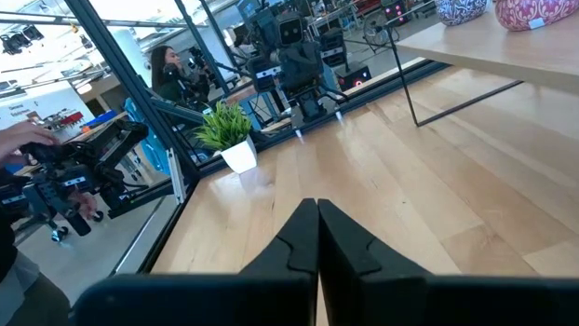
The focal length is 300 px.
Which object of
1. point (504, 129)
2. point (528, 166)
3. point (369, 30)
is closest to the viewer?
point (528, 166)

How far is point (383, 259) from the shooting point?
0.066 meters

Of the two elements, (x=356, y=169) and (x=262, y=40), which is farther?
(x=262, y=40)

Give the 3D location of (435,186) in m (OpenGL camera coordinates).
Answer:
(0.179, -0.029, -0.371)

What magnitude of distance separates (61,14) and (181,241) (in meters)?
4.655

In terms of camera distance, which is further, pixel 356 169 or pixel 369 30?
pixel 369 30

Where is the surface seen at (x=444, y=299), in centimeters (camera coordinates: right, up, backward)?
(1.8, -1.6, -3.5)

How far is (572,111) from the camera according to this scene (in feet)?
1.226

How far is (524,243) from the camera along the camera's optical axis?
260 millimetres

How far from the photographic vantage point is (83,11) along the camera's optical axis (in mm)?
647

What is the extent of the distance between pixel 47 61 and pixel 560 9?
16.413 ft

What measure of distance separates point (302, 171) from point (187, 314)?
0.537 meters

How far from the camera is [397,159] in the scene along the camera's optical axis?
0.459 metres

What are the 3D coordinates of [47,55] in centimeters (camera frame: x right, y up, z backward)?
(-307.4, 136.8, -381.3)

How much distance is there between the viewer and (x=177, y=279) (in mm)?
35

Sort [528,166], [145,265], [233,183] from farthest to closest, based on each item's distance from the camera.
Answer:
[233,183], [145,265], [528,166]

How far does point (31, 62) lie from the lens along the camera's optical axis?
3.725 m

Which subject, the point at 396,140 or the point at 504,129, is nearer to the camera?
the point at 504,129

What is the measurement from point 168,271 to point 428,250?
388 mm

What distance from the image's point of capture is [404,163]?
0.444 m

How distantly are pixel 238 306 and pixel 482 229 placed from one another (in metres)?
0.322

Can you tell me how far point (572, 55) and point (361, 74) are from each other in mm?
2596

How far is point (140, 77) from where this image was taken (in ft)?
2.368
